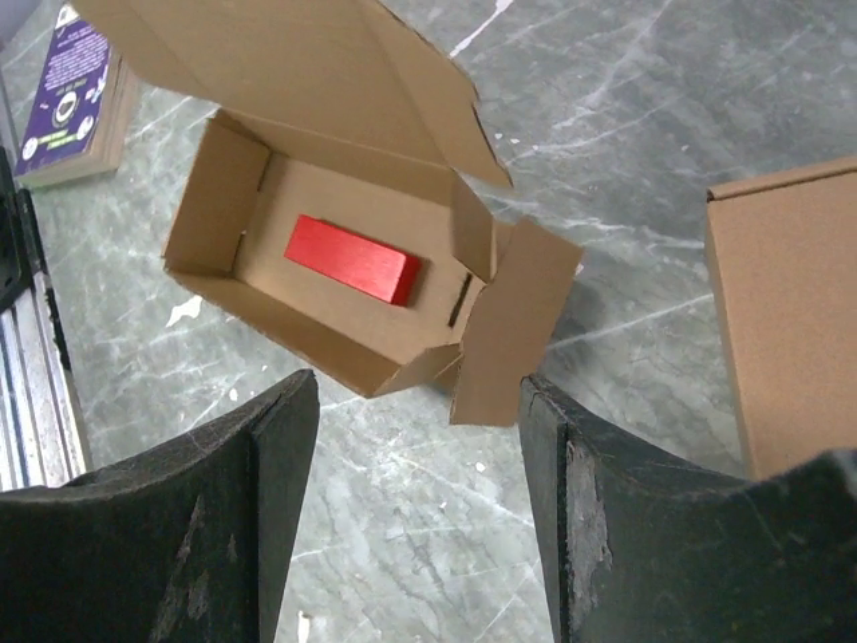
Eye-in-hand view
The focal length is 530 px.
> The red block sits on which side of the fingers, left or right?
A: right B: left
B
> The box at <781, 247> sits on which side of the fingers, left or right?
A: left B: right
B
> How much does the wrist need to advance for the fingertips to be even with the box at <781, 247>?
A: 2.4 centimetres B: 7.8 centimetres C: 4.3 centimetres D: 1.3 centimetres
C
